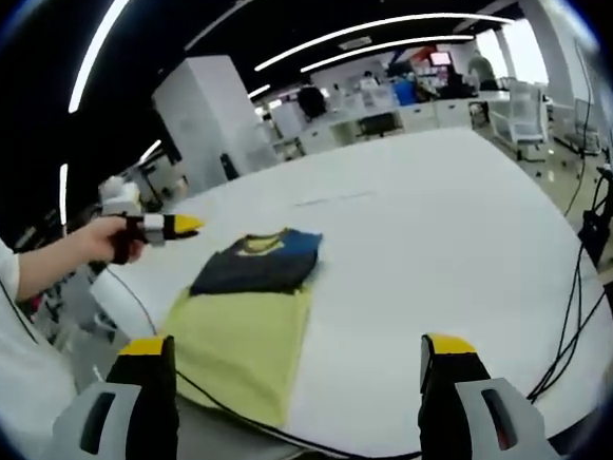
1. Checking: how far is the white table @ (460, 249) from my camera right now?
309 mm
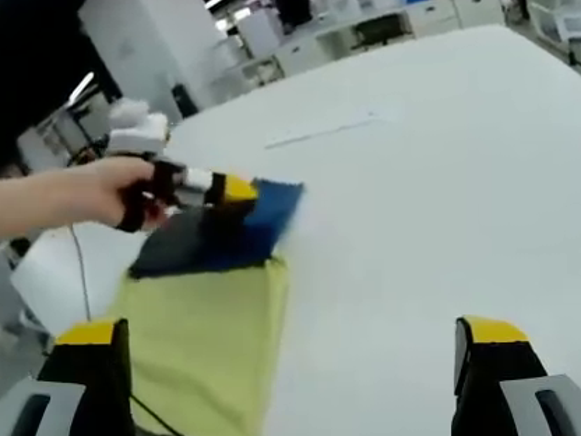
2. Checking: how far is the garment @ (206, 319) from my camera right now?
344 mm
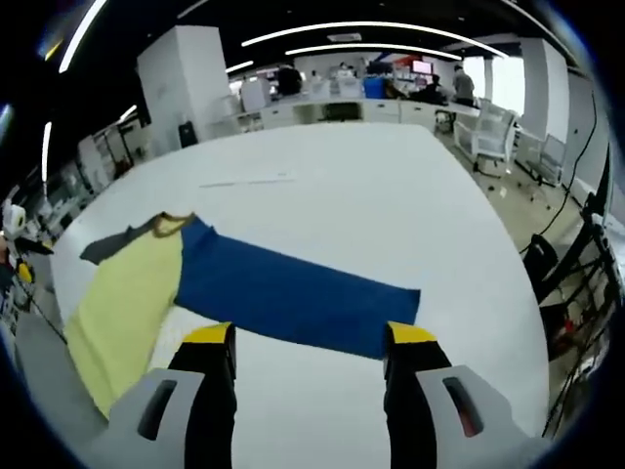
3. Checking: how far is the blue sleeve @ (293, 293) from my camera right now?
237 mm
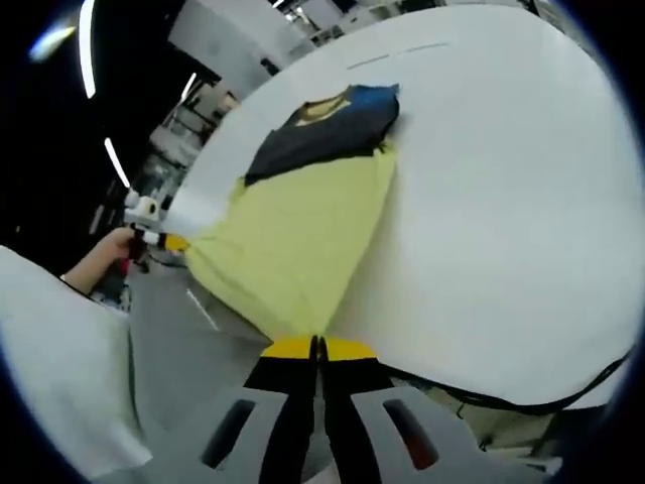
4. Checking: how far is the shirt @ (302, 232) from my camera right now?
218 mm
